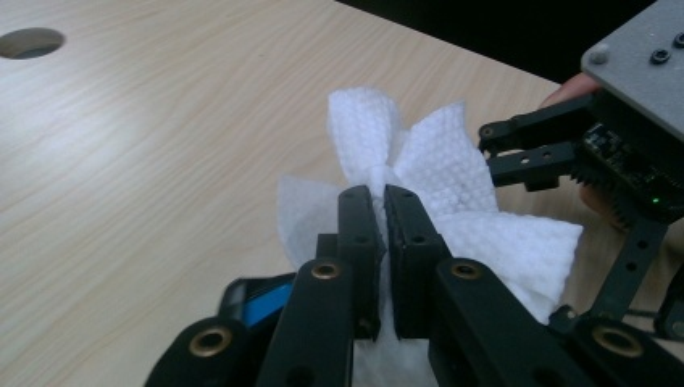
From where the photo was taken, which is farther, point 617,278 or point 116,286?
point 116,286

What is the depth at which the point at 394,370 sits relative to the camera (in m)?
0.079

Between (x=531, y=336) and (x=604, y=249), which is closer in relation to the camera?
(x=531, y=336)

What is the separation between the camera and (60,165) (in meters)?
0.214

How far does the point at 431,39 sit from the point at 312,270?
0.359 meters

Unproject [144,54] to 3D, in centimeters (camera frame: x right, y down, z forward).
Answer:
(-16.8, -11.8, 29.4)

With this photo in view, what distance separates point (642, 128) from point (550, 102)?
5.4 centimetres

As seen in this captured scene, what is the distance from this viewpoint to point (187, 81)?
27.8 centimetres

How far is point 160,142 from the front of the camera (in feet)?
0.767

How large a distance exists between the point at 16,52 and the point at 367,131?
350mm

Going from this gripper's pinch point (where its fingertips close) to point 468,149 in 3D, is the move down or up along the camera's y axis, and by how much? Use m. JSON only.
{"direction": "up", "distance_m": 0.022}

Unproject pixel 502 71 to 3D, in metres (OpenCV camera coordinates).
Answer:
(0.156, -0.119, 0.339)

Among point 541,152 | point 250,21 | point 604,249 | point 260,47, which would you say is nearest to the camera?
point 541,152

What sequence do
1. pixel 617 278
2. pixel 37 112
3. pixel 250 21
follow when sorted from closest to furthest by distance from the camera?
pixel 617 278 < pixel 37 112 < pixel 250 21

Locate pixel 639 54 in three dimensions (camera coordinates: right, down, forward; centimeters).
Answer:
(9.6, -4.5, 11.3)

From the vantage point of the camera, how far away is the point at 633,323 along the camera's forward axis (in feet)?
0.628

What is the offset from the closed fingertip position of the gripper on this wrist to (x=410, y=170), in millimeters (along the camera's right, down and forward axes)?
(10, -14, -12)

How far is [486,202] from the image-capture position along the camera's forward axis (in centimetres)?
10.5

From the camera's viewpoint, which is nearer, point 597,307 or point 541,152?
point 597,307

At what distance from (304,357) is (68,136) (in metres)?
0.260

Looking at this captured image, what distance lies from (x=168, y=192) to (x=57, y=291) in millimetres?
72

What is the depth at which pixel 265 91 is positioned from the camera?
280 millimetres

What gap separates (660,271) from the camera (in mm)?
214

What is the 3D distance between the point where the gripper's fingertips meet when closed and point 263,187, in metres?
0.122

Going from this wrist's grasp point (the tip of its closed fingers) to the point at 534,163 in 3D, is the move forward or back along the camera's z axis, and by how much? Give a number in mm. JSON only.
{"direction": "forward", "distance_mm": 57}

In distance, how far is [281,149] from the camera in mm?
243

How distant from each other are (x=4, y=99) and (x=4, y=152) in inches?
2.21
